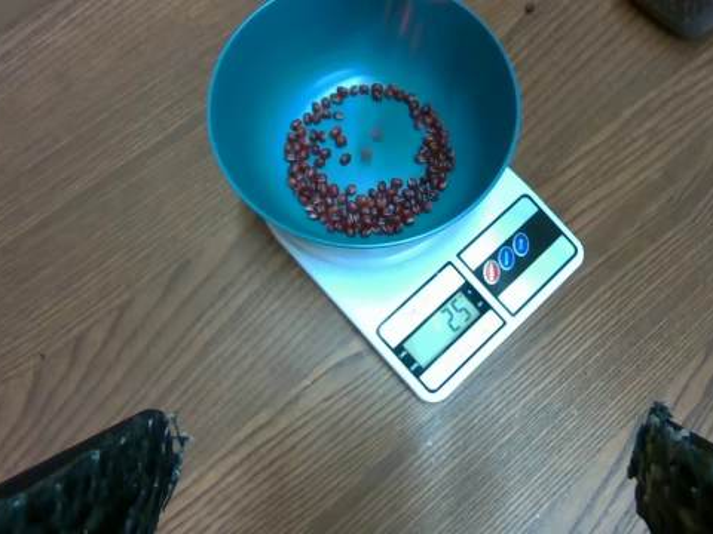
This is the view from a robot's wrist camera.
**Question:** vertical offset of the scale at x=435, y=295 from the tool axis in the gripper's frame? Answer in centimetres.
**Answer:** 8.1 down

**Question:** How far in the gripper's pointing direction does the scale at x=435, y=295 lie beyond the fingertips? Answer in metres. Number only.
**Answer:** 0.202

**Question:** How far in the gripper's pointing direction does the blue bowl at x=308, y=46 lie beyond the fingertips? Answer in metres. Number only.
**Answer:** 0.262

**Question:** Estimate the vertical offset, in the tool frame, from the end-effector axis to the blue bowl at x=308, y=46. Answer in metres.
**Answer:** 0.064 up

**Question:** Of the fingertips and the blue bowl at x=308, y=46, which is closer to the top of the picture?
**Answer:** the blue bowl at x=308, y=46

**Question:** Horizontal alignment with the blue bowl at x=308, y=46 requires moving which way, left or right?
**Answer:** left

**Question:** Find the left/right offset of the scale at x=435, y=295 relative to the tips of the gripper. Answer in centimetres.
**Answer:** 1.6 to the right

